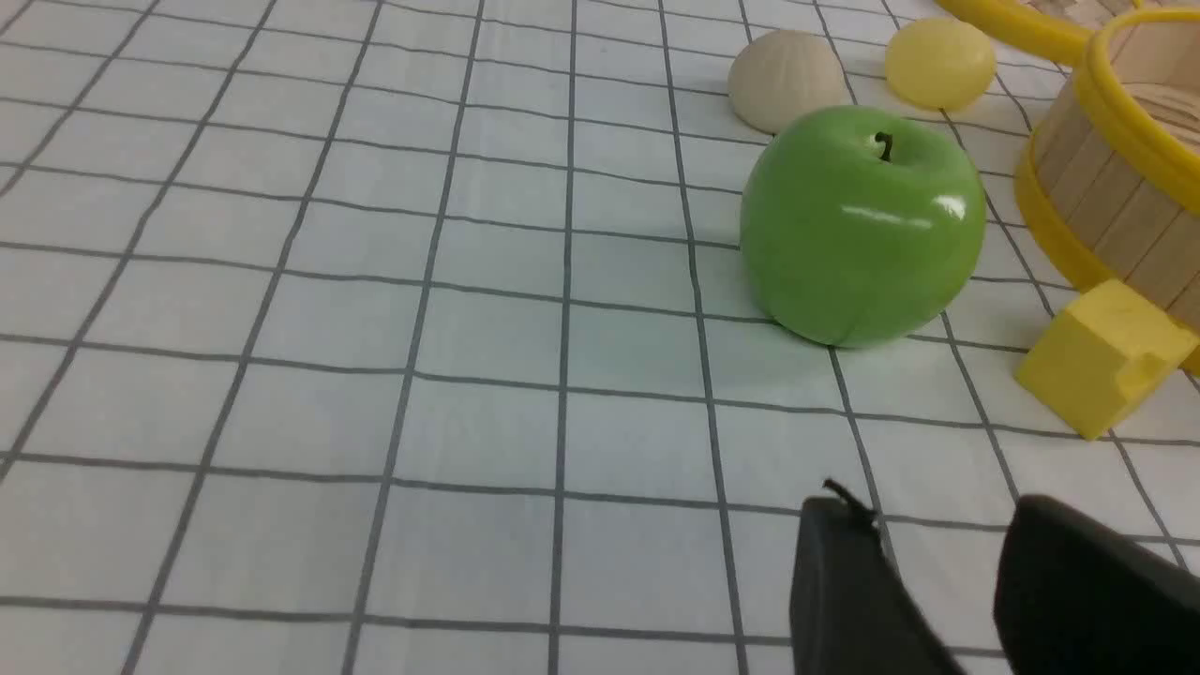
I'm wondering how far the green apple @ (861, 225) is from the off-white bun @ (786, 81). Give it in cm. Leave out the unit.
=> 14.6
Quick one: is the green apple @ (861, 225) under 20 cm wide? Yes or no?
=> yes
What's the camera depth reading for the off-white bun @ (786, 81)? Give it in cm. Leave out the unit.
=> 38.1
